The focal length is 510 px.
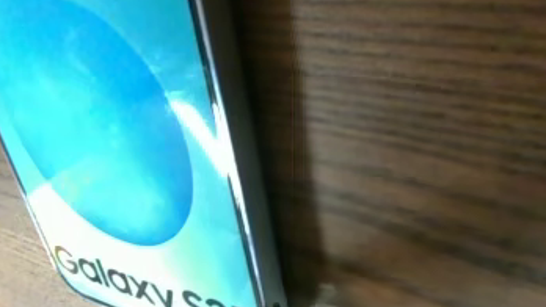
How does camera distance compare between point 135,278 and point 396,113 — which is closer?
point 396,113

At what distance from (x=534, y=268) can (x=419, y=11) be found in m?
0.041

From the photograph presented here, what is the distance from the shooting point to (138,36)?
3.14 inches

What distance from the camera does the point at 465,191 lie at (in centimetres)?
7.4

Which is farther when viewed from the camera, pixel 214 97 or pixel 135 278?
pixel 135 278

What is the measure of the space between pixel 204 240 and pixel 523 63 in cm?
6.1

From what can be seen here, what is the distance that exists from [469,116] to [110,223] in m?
0.076

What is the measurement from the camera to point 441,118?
71 mm

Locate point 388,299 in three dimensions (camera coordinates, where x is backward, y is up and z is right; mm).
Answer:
(-90, -26, 21)

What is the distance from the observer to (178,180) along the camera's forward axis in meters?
0.091

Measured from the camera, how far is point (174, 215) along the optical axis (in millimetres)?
96

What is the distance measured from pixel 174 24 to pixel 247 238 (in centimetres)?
3.8

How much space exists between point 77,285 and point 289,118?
0.081 m

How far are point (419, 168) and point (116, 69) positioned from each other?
2.04 inches

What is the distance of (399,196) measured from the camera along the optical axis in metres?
0.080

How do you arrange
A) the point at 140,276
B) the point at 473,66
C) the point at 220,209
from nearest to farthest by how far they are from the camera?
the point at 473,66
the point at 220,209
the point at 140,276

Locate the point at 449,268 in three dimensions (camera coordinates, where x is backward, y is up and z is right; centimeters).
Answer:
(-8.1, -1.9, 2.8)

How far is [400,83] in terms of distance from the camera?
7.2 centimetres

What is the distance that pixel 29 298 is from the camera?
0.177m

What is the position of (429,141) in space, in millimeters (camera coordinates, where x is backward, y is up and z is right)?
(-73, 2, 23)

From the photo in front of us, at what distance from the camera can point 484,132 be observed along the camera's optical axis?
0.068m

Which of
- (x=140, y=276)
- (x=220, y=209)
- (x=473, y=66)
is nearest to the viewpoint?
(x=473, y=66)
